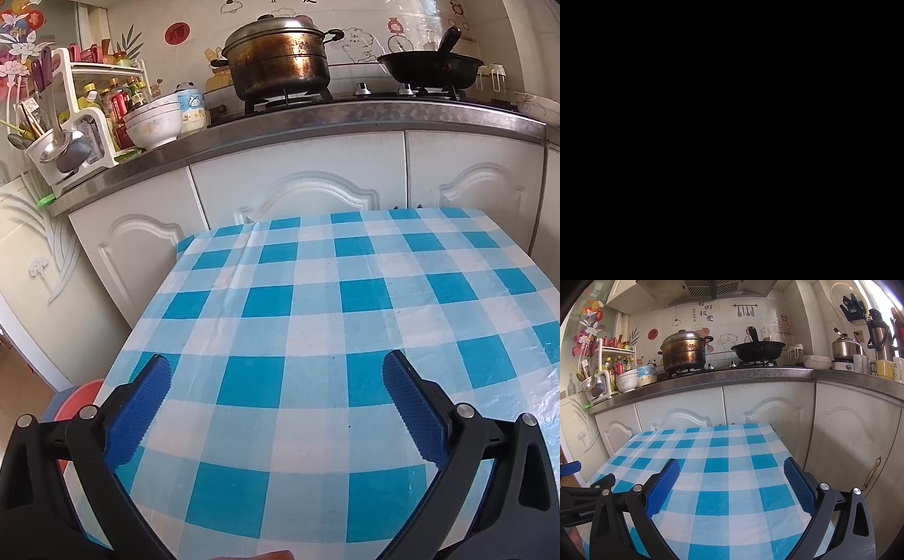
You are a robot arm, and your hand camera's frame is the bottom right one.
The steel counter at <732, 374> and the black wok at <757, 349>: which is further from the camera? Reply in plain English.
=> the black wok
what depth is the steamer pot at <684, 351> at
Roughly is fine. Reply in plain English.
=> 56 centimeters from the camera.
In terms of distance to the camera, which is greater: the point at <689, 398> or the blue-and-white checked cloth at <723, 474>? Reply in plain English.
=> The farther one is the point at <689, 398>.
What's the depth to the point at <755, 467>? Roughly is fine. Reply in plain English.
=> Somewhere near 28 centimeters.
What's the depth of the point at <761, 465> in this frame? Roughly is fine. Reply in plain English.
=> Depth: 29 centimeters.
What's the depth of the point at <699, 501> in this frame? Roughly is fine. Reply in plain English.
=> Close to 20 centimeters.
